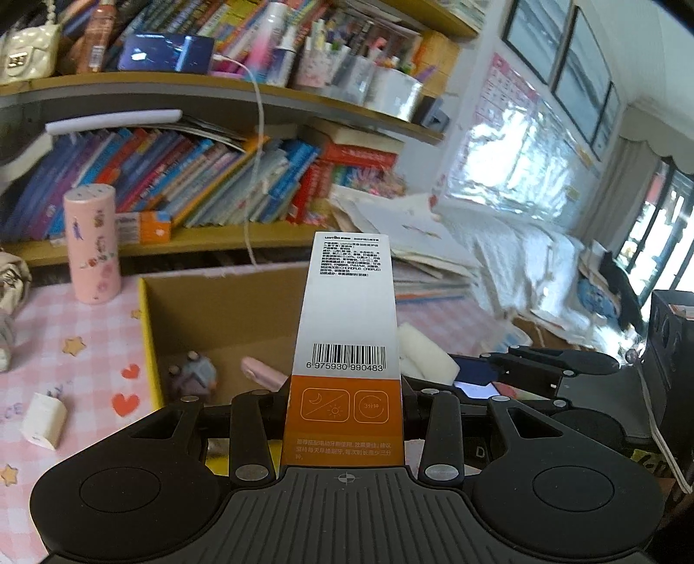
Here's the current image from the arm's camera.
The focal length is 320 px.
Query: Does the gap between the lens and the toothpaste box at [347, 330] exceed 2.9 inches?
Result: Yes.
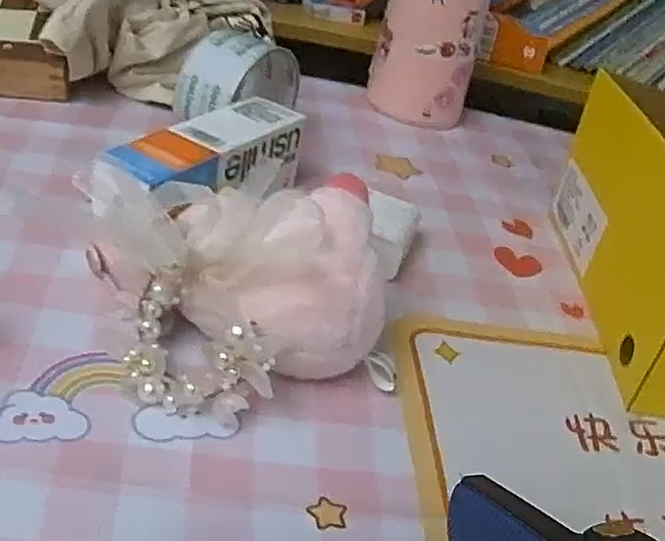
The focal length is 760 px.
Query: Does the gap between the lens and the pink checked tabletop at [19, 495] exceed 8 inches?
Result: Yes.
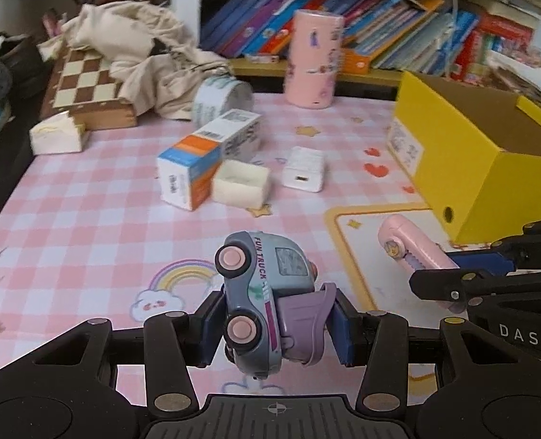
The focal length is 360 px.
Query: Does the gap between the lens and the white charger at [304, 168] exceed 20 inches?
Result: No.
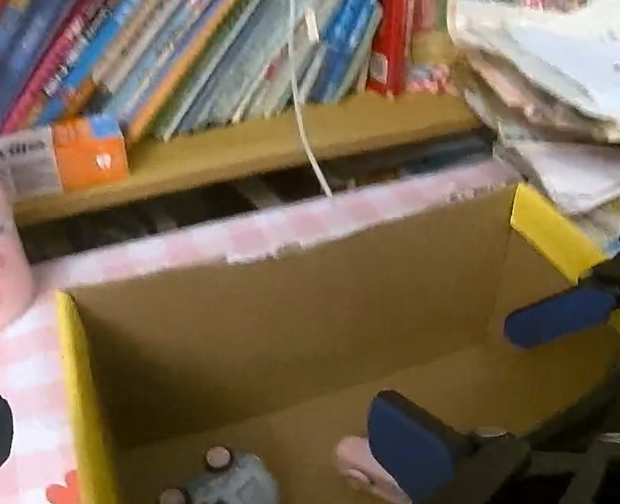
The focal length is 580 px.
Query: Does the gap between the lens and the open cardboard box at [269, 313] exceed 20 inches?
Result: No.
